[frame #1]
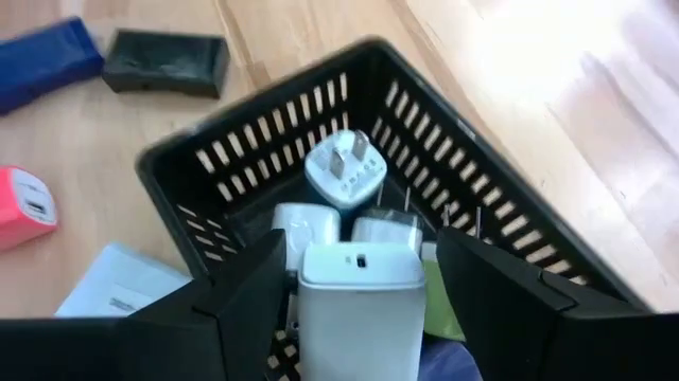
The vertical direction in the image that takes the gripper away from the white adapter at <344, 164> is down.
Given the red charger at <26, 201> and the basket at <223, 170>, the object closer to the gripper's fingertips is the basket.
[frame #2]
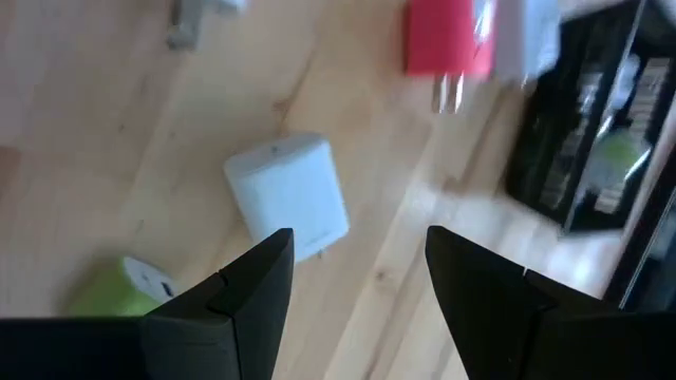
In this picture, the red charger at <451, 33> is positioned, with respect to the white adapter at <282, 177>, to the right.
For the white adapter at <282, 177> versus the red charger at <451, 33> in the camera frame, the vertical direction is down.
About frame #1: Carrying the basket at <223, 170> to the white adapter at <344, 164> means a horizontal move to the right in the frame.
